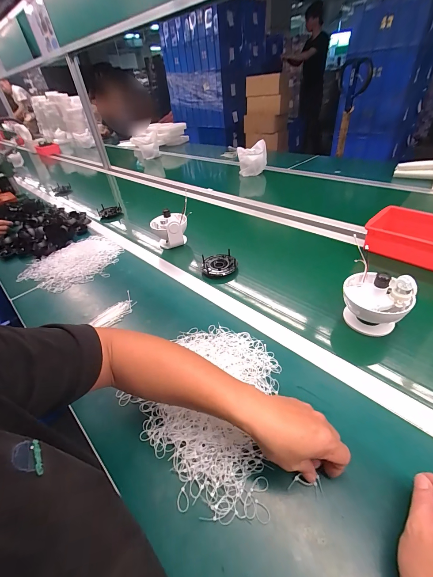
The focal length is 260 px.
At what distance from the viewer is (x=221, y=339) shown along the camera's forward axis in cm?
51.0

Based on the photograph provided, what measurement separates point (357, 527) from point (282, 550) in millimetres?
90

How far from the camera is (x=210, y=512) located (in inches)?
12.58

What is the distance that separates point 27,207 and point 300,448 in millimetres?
1341

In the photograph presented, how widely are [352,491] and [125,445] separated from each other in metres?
0.327

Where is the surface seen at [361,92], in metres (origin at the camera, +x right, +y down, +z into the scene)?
(1.074, -1.454, 1.918)

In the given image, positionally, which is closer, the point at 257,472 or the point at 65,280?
the point at 257,472

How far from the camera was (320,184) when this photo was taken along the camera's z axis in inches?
55.07

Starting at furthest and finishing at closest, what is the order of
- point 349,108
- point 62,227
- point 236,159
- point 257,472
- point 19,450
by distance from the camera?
point 349,108, point 236,159, point 62,227, point 257,472, point 19,450

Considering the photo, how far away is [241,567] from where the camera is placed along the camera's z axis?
283 mm

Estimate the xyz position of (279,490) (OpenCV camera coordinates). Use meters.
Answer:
(0.081, 0.258, 0.331)

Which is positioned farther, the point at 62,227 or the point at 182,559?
the point at 62,227

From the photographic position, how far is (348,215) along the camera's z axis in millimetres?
1472

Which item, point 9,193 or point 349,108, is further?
point 349,108

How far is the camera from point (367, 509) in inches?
12.19

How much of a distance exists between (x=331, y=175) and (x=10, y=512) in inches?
61.00

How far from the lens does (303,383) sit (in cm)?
44.3

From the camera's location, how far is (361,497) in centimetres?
31.9

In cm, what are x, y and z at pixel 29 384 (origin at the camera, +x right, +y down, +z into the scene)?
(-17.7, 9.1, 24.5)

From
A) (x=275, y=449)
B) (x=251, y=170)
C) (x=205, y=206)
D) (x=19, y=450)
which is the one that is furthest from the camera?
(x=251, y=170)

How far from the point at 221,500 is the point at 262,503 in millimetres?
50

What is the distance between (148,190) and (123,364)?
1.299 m

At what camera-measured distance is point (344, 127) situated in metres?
1.995
